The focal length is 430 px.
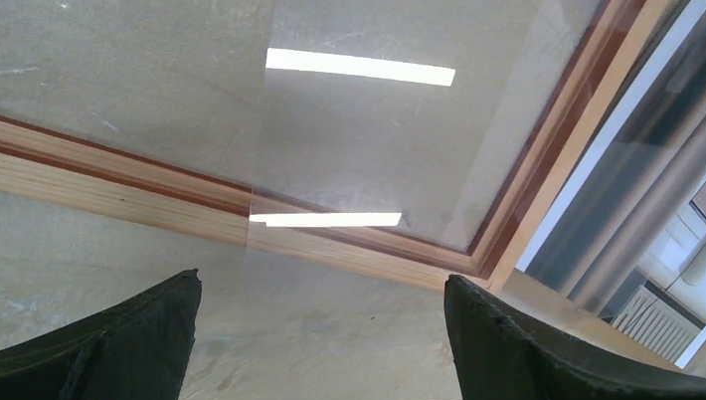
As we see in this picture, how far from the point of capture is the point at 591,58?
235 mm

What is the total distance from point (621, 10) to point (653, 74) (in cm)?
5.3

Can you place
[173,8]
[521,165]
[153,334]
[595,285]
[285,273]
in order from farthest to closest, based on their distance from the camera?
[595,285]
[521,165]
[285,273]
[173,8]
[153,334]

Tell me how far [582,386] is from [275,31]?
6.31 inches

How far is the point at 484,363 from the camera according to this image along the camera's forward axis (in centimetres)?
10.6

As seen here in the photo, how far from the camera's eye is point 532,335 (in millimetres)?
90

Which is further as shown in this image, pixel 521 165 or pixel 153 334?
pixel 521 165

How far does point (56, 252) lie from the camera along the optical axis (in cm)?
17.5

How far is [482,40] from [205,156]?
0.141 metres

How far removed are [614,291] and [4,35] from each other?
38.8cm

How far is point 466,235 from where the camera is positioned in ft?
0.828

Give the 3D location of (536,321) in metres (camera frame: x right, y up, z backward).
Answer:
(0.043, -0.028, -0.099)

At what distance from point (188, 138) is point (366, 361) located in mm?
171

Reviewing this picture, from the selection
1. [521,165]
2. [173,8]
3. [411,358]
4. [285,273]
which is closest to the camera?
[173,8]

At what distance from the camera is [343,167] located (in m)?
0.207

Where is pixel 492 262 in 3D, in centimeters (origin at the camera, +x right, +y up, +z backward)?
(8.2, -3.7, -25.2)

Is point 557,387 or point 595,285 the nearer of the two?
point 557,387

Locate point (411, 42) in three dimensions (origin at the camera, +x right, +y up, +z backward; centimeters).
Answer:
(2.6, 7.1, -19.6)

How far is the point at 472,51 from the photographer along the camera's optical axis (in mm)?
209

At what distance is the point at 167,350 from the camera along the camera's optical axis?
114 millimetres

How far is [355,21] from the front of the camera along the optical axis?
0.602ft

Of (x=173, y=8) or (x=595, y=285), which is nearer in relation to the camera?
(x=173, y=8)

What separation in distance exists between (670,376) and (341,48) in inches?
6.34
